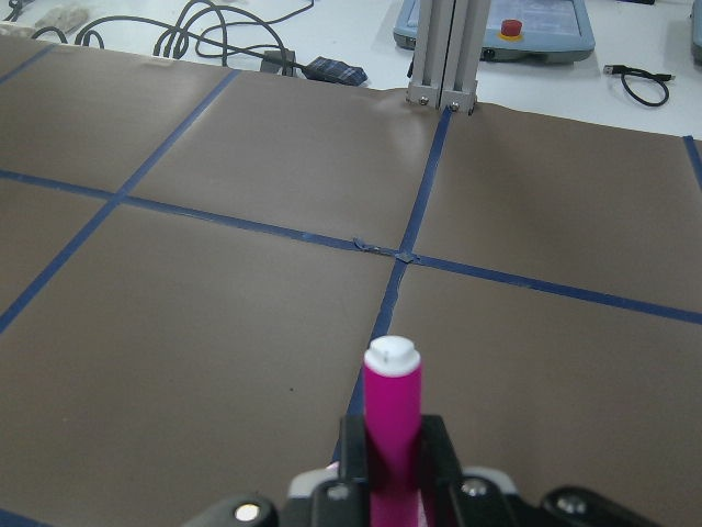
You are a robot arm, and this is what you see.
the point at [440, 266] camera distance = 38.3 cm
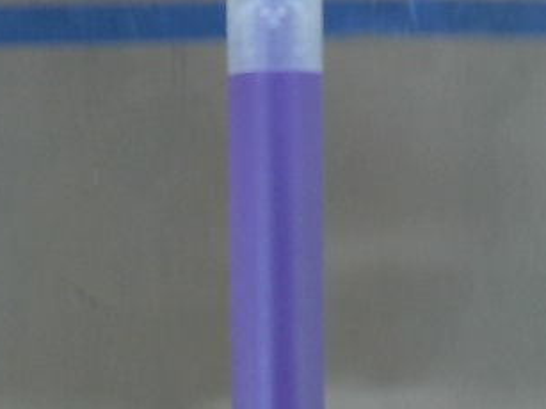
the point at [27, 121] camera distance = 19.7 cm
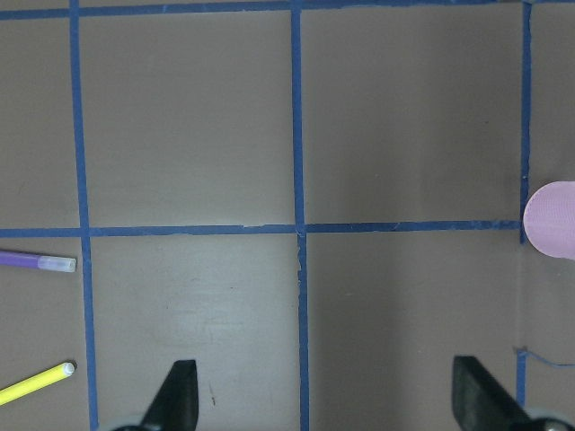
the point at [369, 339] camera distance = 46.2 cm
